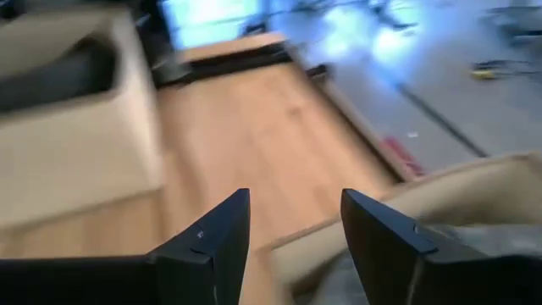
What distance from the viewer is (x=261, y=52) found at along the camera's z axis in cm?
81.1

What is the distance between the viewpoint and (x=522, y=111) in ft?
6.408

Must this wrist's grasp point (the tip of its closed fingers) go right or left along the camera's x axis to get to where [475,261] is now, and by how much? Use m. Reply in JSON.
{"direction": "right", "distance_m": 0.023}

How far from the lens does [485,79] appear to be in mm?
2249

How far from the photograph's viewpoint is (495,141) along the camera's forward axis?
1750 mm

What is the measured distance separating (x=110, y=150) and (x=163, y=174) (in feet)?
0.422

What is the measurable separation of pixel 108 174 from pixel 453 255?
1.535 feet

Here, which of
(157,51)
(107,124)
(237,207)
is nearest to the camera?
(237,207)

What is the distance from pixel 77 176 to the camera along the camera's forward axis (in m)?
0.399

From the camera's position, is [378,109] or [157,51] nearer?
[157,51]

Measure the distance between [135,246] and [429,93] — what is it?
7.434 ft

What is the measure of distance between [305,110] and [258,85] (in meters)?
0.153

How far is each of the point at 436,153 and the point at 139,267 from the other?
6.322ft

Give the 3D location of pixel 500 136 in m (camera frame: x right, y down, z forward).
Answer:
(1.466, -0.110, 1.780)

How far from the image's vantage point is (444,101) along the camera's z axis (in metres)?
2.039

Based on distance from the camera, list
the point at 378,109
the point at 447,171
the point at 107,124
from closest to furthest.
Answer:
the point at 447,171
the point at 107,124
the point at 378,109

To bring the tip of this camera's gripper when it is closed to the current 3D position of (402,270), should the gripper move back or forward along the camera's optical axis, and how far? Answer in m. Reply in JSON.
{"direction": "back", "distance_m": 0.043}

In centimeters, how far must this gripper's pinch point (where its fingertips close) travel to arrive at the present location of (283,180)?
39.6

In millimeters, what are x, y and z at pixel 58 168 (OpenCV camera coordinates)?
(-304, 20, 375)

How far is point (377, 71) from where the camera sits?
7.544ft

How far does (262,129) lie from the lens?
0.594m

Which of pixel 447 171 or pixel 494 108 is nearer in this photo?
pixel 447 171

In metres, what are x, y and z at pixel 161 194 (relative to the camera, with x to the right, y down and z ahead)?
(-0.203, 0.072, 0.478)

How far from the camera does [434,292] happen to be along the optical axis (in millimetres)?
55

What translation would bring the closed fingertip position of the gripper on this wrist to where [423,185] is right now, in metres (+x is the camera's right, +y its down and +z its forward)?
(0.127, 0.011, 0.147)

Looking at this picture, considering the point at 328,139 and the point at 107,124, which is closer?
the point at 107,124

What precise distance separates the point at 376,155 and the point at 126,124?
440 millimetres
